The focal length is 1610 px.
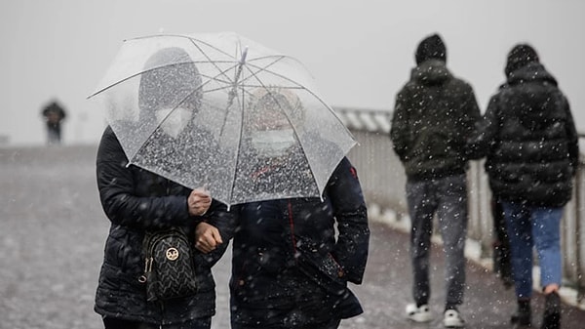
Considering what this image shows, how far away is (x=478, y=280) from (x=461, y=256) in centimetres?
249

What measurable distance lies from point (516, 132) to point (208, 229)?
4.24 meters

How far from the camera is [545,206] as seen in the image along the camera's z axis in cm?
1037

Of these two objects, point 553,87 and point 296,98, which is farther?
point 553,87

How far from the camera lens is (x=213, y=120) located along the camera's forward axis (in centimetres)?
663

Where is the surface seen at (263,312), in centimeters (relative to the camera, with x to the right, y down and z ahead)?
(-12, 63, 684)

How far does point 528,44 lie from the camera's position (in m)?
10.6

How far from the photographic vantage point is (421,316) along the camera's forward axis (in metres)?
11.1

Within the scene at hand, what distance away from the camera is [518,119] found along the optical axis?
411 inches

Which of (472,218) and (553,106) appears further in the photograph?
(472,218)

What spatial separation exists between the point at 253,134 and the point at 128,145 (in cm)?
53

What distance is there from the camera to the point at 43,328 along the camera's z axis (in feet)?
36.2

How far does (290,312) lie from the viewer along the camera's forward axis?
6823 millimetres

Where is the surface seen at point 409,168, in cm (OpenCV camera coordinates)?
(81, 3, 1111)

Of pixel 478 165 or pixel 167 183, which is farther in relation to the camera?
pixel 478 165

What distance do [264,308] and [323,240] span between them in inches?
15.4

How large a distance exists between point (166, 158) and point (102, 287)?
0.62 m

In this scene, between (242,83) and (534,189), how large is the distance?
408 centimetres

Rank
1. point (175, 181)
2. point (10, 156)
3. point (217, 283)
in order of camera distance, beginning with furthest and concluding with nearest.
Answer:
point (10, 156)
point (217, 283)
point (175, 181)

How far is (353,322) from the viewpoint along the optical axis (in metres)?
11.1

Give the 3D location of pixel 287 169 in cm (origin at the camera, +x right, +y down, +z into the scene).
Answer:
(-2, 2, 663)

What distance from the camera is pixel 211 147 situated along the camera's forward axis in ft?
21.7

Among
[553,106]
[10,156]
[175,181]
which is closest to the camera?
[175,181]
